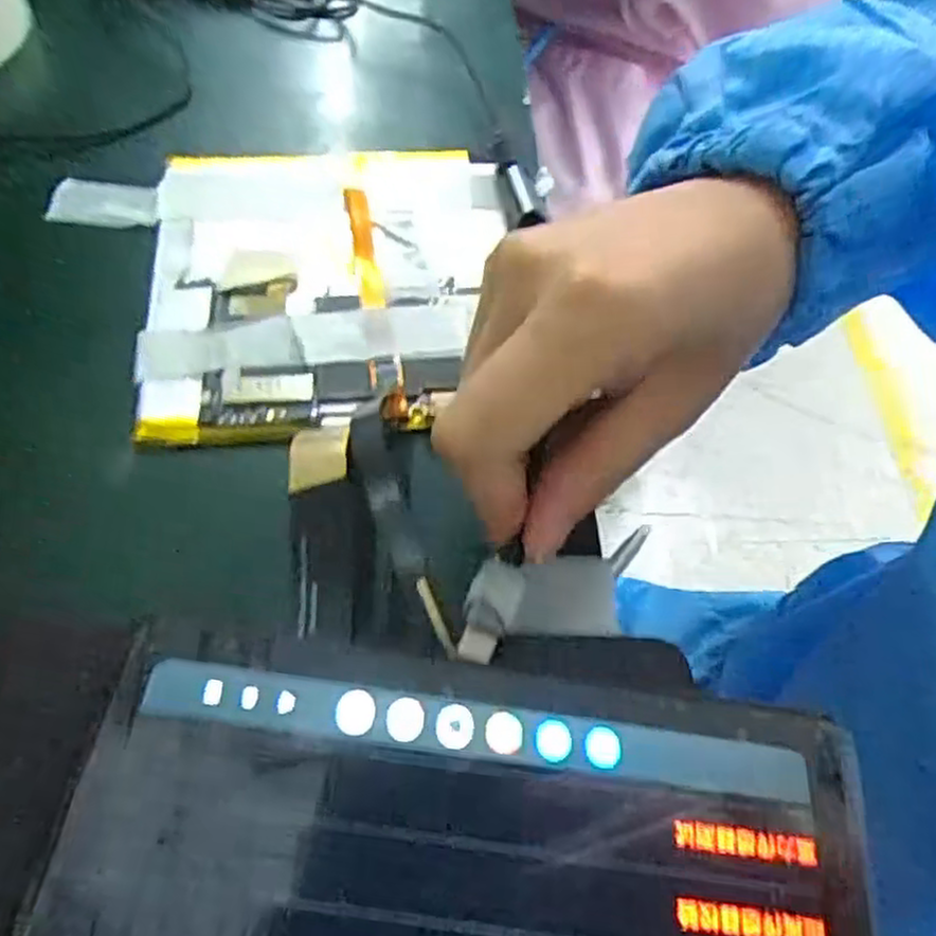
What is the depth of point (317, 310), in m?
0.25
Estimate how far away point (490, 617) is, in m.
0.17
